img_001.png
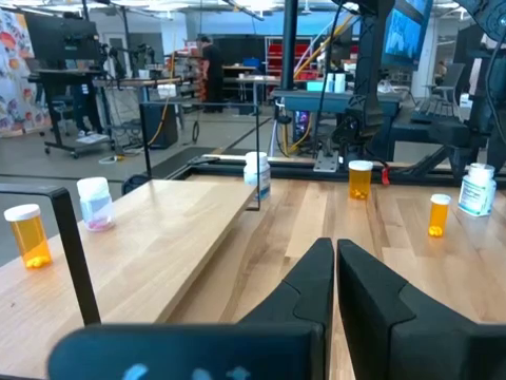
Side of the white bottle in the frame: right.
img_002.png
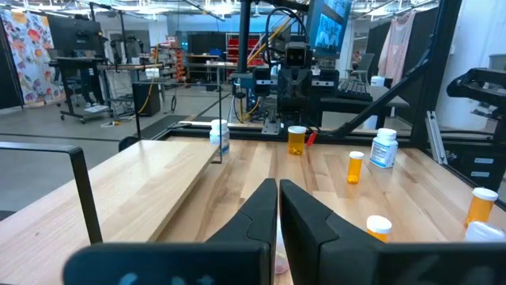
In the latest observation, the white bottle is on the right.
